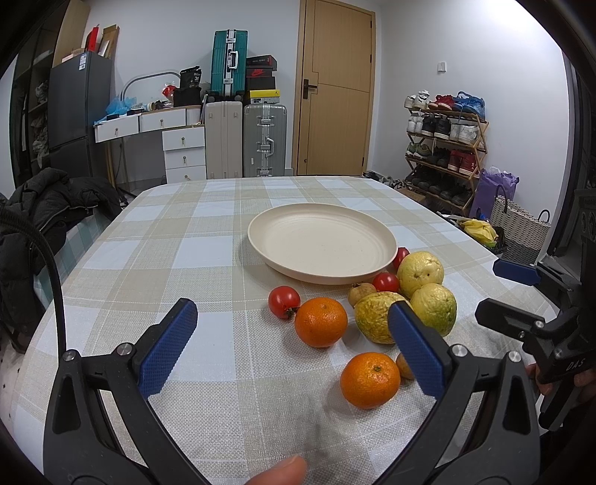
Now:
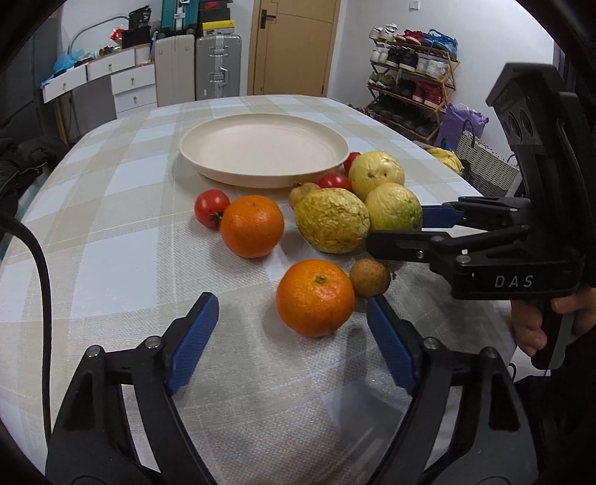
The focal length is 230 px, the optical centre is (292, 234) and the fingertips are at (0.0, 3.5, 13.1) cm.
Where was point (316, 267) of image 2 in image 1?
[374, 359]
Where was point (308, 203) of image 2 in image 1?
[368, 306]
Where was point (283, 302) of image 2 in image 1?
[348, 384]
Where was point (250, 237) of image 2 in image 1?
[322, 334]
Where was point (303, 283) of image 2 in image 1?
[365, 371]
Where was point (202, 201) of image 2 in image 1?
[276, 296]
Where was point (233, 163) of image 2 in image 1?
[297, 259]
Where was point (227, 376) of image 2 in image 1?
[295, 437]
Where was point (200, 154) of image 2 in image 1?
[264, 243]
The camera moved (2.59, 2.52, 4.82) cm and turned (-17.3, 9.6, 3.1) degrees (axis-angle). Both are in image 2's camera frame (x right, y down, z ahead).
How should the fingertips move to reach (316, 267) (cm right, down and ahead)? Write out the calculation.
In image 1: (374, 359)
Lens distortion: too large to triangulate
Depth by eye: about 14.1 cm
Right of the camera = (x - centre x) * depth / focal length = (316 - 292) * 14.1 / 230 = 1.5 cm
Down from the camera = (y - centre y) * depth / focal length = (267 - 234) * 14.1 / 230 = 2.0 cm
Offset = (right, down, depth) - fingertips = (1.5, 2.0, 14.1) - (0.0, 3.5, 13.1) = (1.5, -1.5, 1.0) cm
Between the fingers? maybe
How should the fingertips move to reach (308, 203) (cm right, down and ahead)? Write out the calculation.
In image 1: (368, 306)
Lens distortion: too large to triangulate
Depth by eye: about 17.8 cm
Right of the camera = (x - centre x) * depth / focal length = (308 - 292) * 17.8 / 230 = 1.2 cm
Down from the camera = (y - centre y) * depth / focal length = (203 - 234) * 17.8 / 230 = -2.4 cm
Offset = (right, down, depth) - fingertips = (1.2, -2.4, 17.8) - (0.0, 3.5, 13.1) = (1.2, -5.9, 4.7) cm
Between the fingers? no
